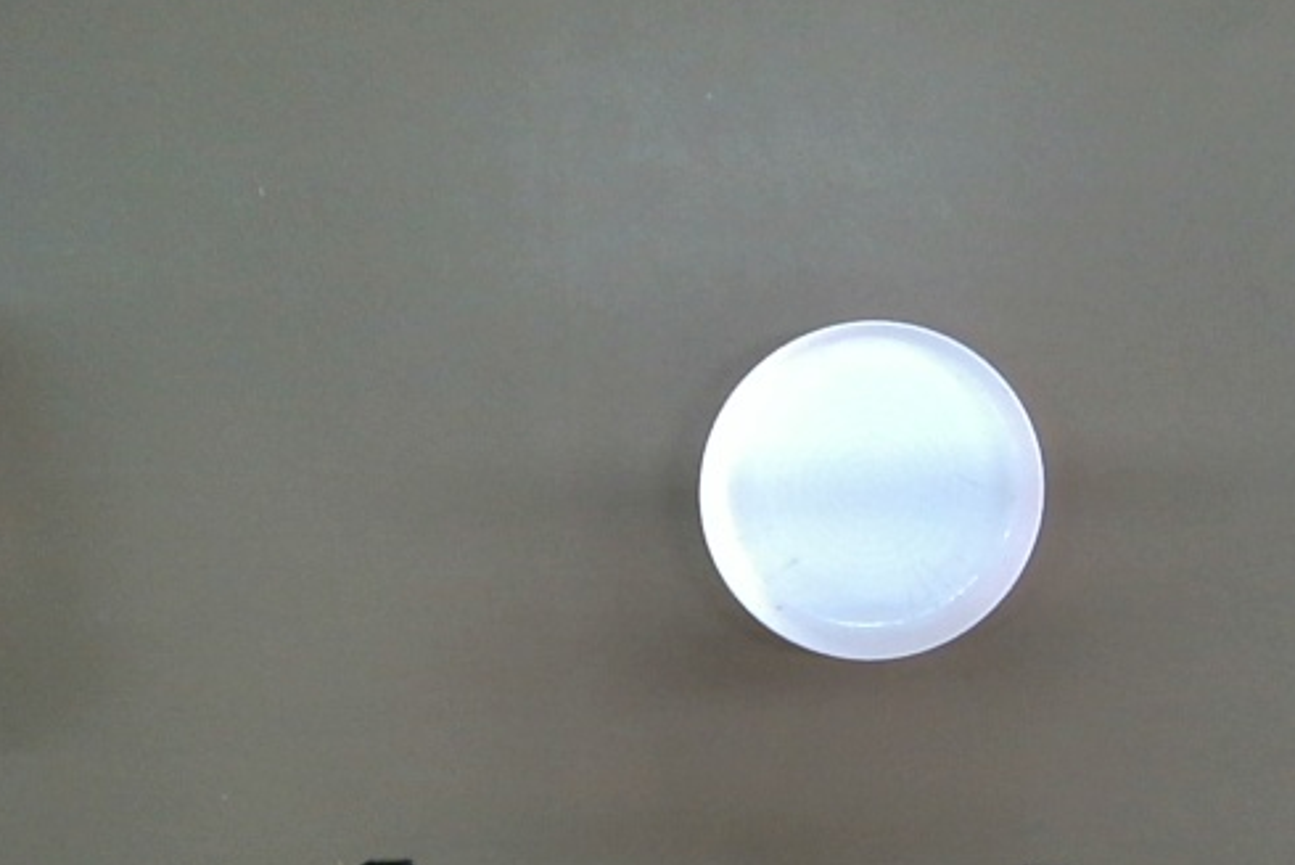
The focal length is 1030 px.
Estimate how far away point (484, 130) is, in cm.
53.2
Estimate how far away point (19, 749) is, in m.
0.598
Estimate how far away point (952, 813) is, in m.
0.607
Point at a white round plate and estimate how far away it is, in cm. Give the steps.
Pixel: (873, 477)
Endpoints: (752, 609), (993, 367)
Apparent size = √((993 − 752)² + (609 − 367)²) = 342 px
Actual size ≈ 18.5 cm
Distance from the camera = focal length × actual size ÷ apparent size = 1030 × 18.5 ÷ 342 = 55.7 cm
